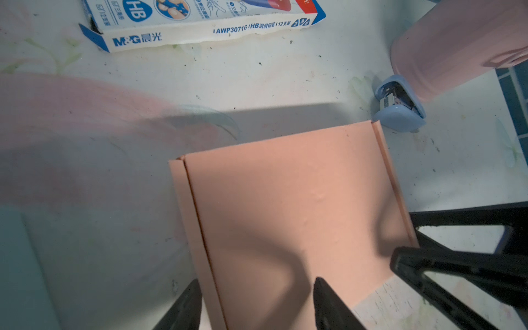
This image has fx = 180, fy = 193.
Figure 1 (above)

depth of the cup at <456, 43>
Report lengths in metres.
0.188 metres
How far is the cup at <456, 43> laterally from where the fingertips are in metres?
0.205 metres to the right
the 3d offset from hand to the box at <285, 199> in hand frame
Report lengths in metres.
0.017 metres to the right, 0.032 metres up, 0.026 metres forward
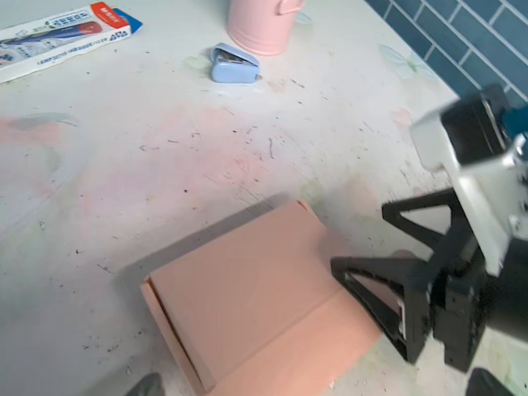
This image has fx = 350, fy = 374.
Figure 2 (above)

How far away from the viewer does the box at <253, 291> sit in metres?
0.261 metres
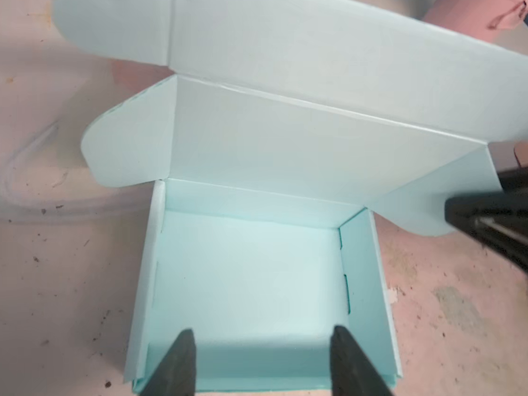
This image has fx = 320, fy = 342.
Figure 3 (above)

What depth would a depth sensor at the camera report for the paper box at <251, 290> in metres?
0.222 metres
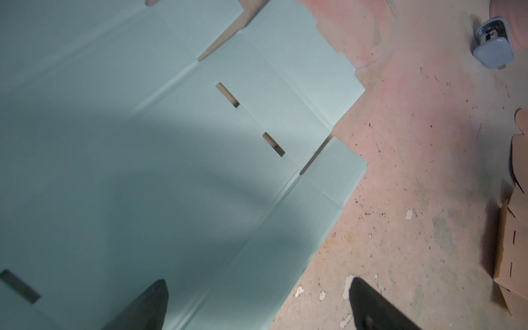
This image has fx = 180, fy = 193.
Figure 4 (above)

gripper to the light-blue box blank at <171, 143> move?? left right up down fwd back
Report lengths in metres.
0.054 metres to the left, 0.054 metres up, 0.056 metres forward
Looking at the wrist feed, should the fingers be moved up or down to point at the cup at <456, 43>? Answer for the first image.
Up
